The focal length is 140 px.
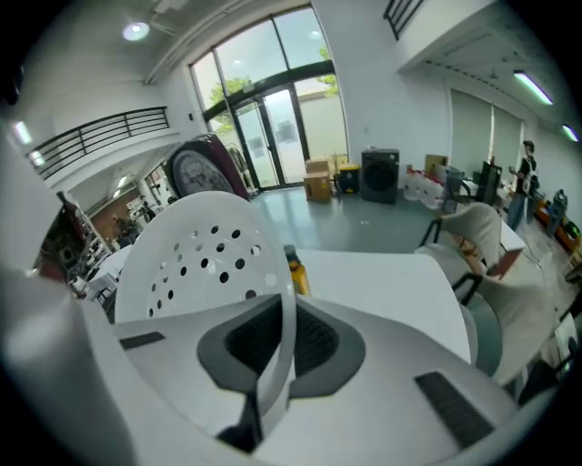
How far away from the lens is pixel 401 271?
37.4 cm

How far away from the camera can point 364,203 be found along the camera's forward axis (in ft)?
7.160

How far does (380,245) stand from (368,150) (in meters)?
1.561

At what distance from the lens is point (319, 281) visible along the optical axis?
44.4cm

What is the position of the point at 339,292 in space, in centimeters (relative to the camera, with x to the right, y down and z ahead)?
(15.8, 19.9, 39.4)

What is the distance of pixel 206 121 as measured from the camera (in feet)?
9.685

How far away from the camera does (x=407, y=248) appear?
1.248m

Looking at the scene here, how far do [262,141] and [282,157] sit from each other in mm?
655

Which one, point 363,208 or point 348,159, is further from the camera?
point 348,159

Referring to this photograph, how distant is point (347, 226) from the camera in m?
1.830

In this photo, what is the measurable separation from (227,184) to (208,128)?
4.563 m

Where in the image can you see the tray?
(195, 250)

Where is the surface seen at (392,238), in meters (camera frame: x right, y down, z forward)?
(1.244, 0.106, 1.429)

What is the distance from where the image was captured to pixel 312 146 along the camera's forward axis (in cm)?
287.9

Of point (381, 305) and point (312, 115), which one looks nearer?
point (381, 305)

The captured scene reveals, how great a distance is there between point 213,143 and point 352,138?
307.5 centimetres

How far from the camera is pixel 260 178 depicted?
12.351 ft

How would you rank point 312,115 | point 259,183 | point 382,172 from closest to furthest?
1. point 382,172
2. point 312,115
3. point 259,183
